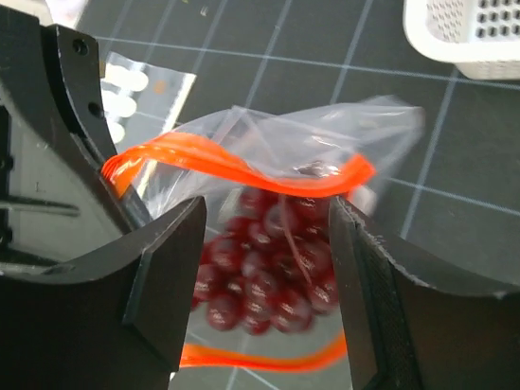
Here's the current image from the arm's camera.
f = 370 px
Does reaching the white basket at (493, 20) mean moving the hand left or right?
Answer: Hmm, right.
